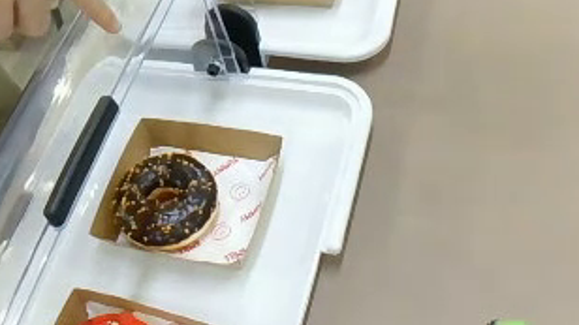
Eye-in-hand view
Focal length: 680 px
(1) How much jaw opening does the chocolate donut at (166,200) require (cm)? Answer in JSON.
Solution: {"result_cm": 9.0}
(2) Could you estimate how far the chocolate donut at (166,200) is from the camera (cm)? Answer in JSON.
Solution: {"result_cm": 58.7}
